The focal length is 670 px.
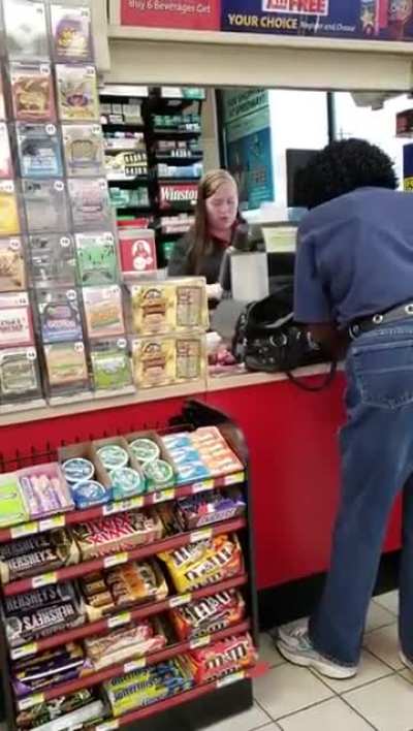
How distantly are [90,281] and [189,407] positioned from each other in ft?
1.60

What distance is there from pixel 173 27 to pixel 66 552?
5.25 feet

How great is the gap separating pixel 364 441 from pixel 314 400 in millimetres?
475

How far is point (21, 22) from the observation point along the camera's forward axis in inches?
71.3

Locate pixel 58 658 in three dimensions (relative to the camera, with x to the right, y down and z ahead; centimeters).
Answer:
(-37, 74, 170)

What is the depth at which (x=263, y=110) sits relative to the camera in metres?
6.22

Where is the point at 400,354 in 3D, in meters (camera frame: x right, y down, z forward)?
(0.51, -0.03, 1.78)

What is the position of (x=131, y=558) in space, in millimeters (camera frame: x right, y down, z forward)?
(-192, 493, 1723)

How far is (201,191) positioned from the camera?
3557 millimetres

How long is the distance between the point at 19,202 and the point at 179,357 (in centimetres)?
65

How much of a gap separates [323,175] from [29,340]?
0.97m

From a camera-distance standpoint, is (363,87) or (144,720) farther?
(363,87)

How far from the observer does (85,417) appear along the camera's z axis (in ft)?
6.66

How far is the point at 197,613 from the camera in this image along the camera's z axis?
6.07 feet

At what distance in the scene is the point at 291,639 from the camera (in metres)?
2.28

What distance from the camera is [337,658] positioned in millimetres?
2139

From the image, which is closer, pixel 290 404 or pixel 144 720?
pixel 144 720

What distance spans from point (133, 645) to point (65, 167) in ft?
4.33

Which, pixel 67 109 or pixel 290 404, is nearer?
pixel 67 109

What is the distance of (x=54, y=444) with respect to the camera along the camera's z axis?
2.00m

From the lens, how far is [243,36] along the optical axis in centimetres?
219
